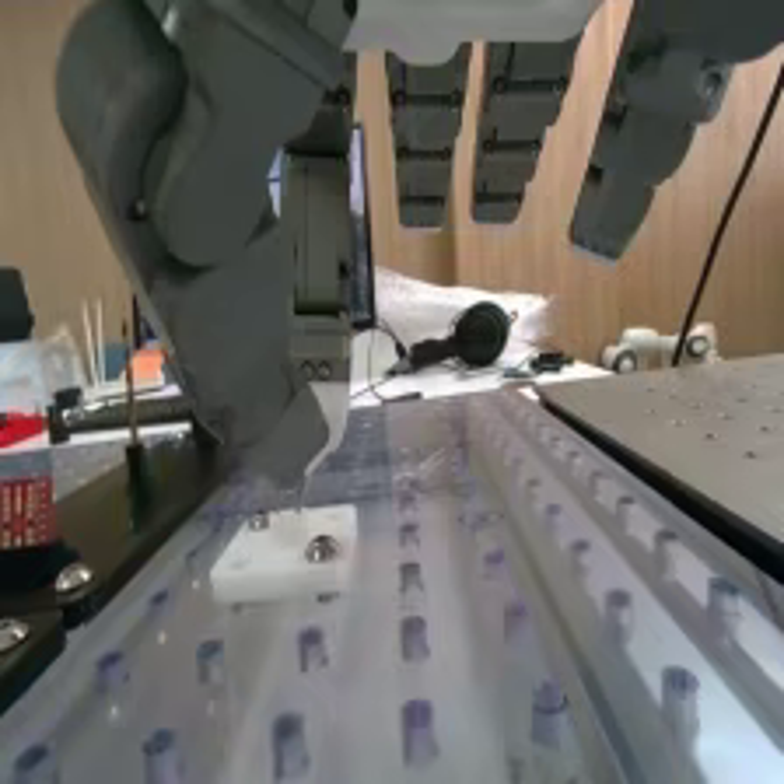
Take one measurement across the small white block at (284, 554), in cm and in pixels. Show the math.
Physical span ~ 4.0 cm
Opposite edges: (220, 562), (355, 547)
Span in pixels = sqrt((355 - 220)**2 + (562 - 547)**2) = 136 px
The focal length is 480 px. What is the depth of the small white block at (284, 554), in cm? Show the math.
Distance from the camera = focal length * physical span / span in pixels = 480 * 4.0 / 136 = 14.1 cm
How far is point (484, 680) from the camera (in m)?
0.097
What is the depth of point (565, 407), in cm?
30.5
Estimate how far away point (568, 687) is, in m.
0.093
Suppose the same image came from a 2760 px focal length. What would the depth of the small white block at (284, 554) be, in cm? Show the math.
Distance from the camera = focal length * physical span / span in pixels = 2760 * 4.0 / 136 = 81.2 cm
